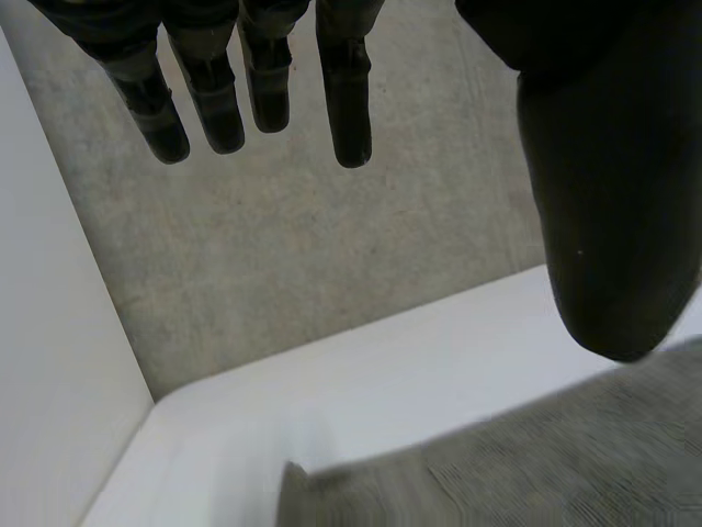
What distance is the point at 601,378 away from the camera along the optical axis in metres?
0.35

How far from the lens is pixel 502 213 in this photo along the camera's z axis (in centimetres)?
64.9

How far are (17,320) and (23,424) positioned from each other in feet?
0.30

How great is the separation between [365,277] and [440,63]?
0.32 metres

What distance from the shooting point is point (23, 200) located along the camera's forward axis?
44.6 centimetres

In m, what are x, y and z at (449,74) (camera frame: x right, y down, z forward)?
(0.137, -0.272, 0.605)

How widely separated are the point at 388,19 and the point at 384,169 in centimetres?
20.0

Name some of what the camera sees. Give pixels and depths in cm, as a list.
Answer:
- white panel (51,331): 42.0 cm

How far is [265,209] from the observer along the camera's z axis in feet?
1.94

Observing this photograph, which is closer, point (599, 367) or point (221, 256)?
point (599, 367)

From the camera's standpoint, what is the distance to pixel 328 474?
322mm

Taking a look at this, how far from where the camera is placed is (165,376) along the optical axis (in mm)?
603

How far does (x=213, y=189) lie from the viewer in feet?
1.90

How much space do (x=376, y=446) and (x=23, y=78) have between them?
58.9 centimetres

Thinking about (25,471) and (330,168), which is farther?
(330,168)

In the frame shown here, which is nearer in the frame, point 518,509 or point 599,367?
point 518,509

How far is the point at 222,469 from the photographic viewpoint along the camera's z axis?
1.216 feet

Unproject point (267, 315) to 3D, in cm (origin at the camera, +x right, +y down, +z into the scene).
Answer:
(-12.1, 6.9, 61.4)
